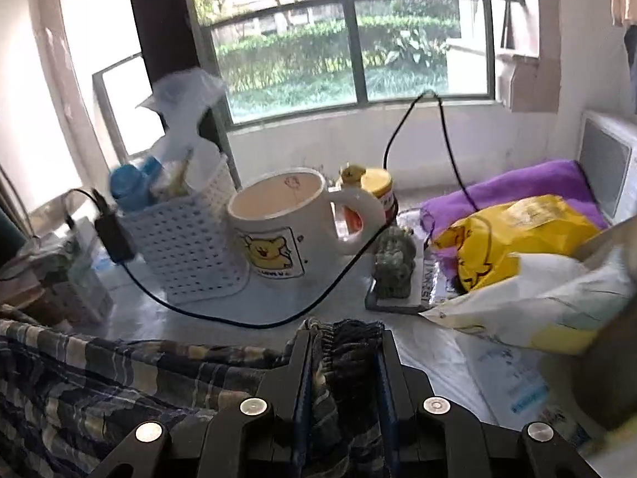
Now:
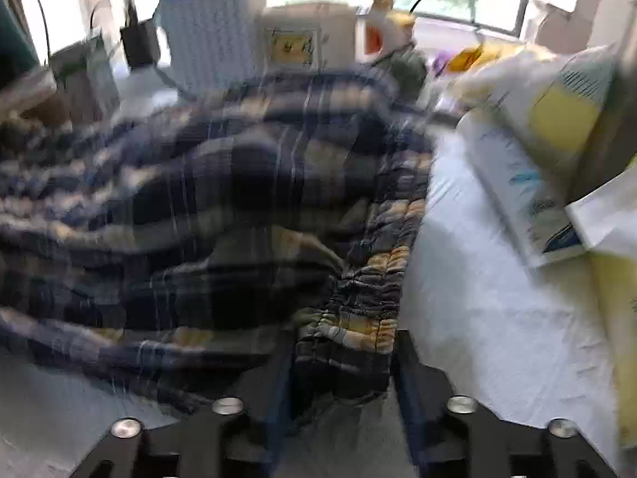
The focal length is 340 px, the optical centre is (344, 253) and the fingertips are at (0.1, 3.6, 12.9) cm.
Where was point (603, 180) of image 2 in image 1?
[614, 401]
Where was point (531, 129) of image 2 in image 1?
[532, 345]
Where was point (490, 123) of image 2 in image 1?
[488, 342]
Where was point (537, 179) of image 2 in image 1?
[541, 396]
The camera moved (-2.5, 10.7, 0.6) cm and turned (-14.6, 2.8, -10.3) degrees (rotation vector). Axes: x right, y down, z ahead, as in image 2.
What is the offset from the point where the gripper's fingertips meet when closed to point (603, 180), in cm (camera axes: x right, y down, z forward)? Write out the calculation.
In image 1: (614, 401)
Lens distortion: too large to triangulate
Depth: about 15.7 cm
Right of the camera: about 15.6 cm
Down from the camera: about -4.4 cm
Offset = (right, down, depth) - fingertips = (15.6, -4.4, 15.7) - (0.1, 3.6, 12.9) = (15.5, -8.0, 2.8) cm
If I closed now, would that point be between the fingertips? no
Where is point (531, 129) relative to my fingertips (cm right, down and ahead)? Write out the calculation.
In image 1: (532, 345)
Lens distortion: too large to triangulate
Depth: about 18.1 cm
Right of the camera: about 11.9 cm
Down from the camera: about -7.9 cm
Offset = (right, down, depth) - fingertips = (11.9, -7.9, 18.1) - (0.1, 3.6, 12.9) = (11.8, -11.5, 5.2) cm
If I closed now, would that point be between the fingertips? no
